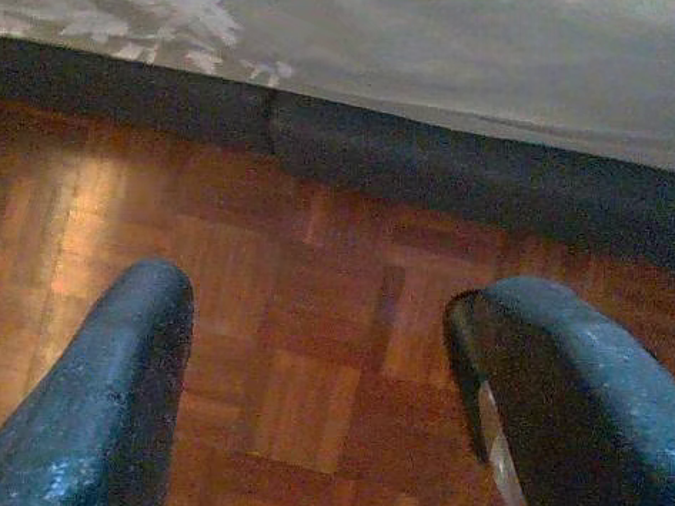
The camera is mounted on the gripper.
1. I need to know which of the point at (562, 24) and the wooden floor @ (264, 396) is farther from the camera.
wooden floor @ (264, 396)
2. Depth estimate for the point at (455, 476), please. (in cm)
68.0
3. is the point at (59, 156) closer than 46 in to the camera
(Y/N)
Y.
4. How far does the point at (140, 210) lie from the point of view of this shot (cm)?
66.9
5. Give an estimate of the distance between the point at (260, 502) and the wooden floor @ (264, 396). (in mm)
125
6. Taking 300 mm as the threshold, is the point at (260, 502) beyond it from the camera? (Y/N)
Y.
